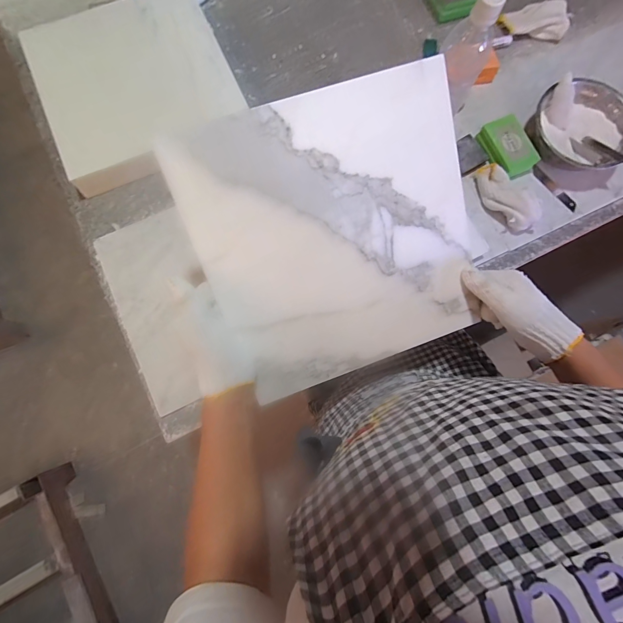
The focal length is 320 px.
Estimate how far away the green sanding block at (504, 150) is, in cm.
53.6
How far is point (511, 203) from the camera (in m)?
0.502
